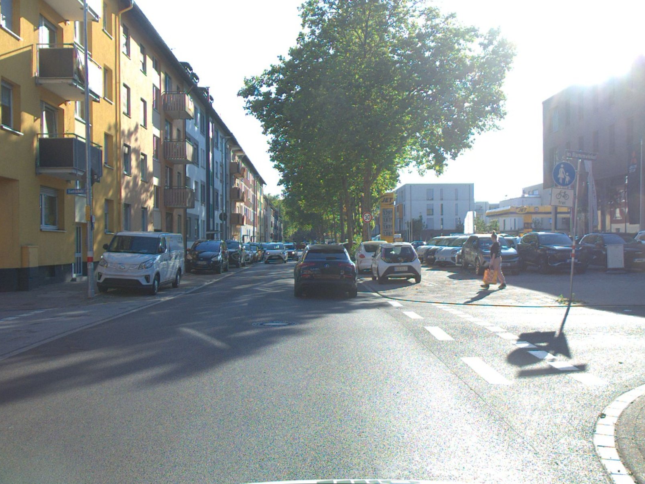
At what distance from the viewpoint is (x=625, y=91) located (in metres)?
42.1

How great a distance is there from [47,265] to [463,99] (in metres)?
20.7

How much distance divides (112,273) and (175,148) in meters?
21.8

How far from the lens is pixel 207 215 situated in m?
56.1

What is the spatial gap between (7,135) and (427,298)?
514 inches

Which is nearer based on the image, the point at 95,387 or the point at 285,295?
the point at 95,387

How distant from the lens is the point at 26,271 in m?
20.4

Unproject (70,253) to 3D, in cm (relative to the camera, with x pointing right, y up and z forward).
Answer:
(-938, -41, 2439)

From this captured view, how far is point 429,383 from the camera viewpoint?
6.85 m

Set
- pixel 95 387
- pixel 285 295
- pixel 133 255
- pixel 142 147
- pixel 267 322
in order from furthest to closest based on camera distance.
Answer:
1. pixel 142 147
2. pixel 133 255
3. pixel 285 295
4. pixel 267 322
5. pixel 95 387

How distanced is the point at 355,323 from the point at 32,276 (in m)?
13.2

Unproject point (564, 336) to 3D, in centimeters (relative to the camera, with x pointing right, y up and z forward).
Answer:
(374, -139, 1000)

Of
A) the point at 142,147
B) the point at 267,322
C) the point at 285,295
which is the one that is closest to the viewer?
the point at 267,322

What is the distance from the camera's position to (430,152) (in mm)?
38717

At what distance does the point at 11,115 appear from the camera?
65.5 ft

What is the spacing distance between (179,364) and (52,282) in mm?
16726

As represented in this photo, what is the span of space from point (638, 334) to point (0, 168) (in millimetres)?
17096

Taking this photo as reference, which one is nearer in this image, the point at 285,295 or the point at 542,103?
the point at 285,295

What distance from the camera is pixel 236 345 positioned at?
30.6ft

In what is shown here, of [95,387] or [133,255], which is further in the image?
[133,255]

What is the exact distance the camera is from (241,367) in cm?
779

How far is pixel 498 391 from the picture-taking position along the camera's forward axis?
22.3 ft

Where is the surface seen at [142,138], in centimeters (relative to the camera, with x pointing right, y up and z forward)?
(-969, 530, 3524)
